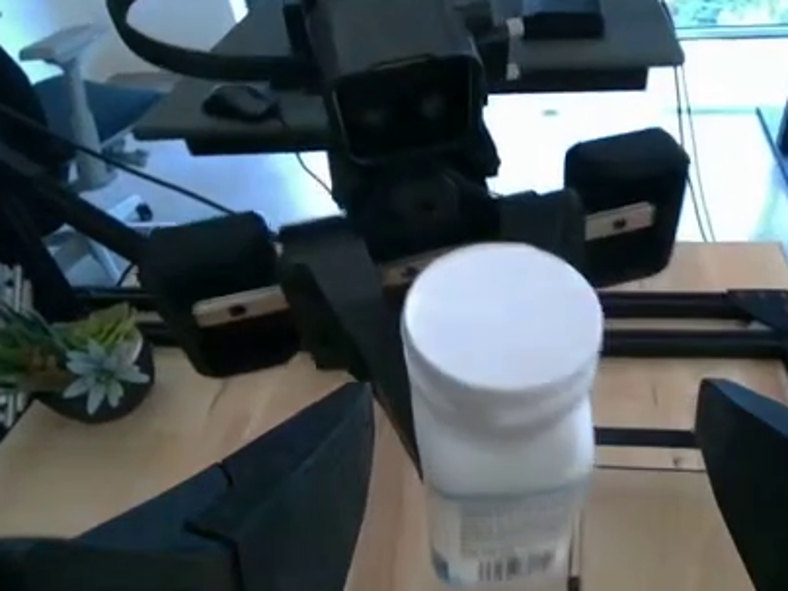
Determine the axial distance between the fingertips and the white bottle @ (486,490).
1.0 cm
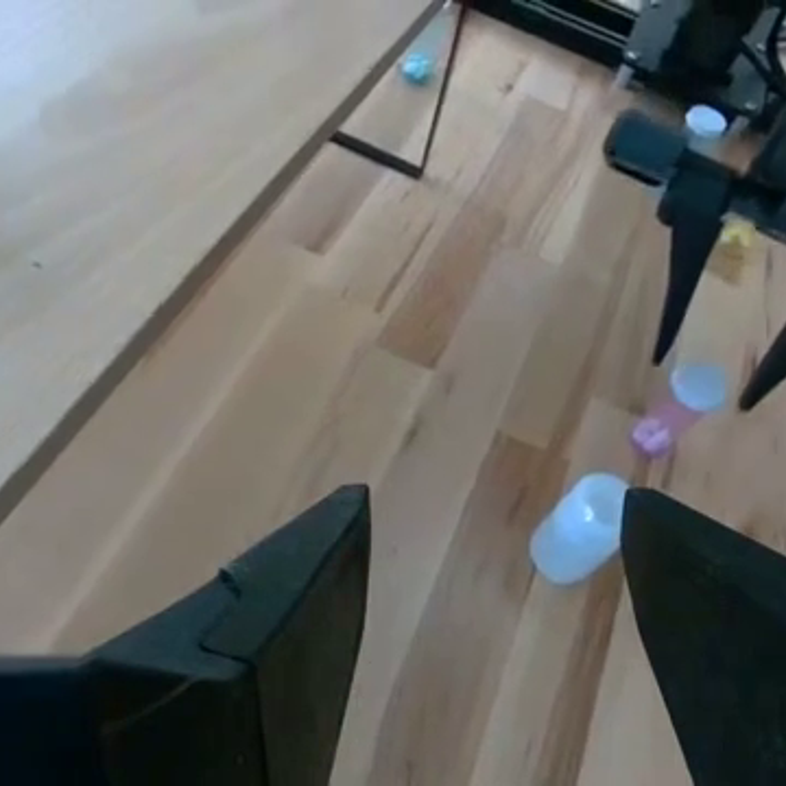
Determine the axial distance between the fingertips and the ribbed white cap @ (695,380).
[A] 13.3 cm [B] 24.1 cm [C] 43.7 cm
[B] 24.1 cm
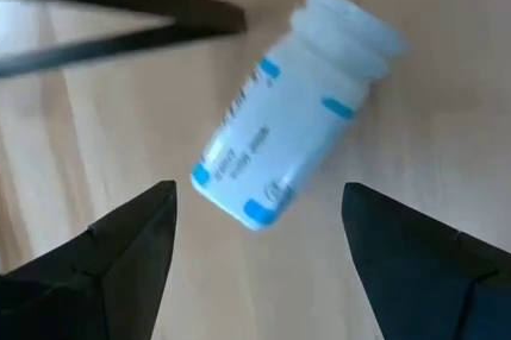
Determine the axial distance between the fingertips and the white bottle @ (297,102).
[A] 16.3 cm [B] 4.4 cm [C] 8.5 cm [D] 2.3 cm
[D] 2.3 cm
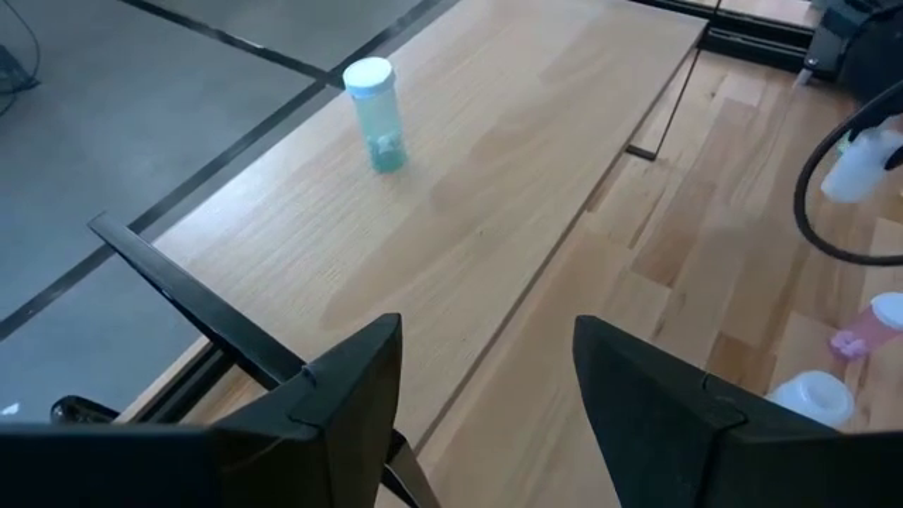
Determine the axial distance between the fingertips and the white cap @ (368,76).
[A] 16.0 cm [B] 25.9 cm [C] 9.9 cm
[A] 16.0 cm
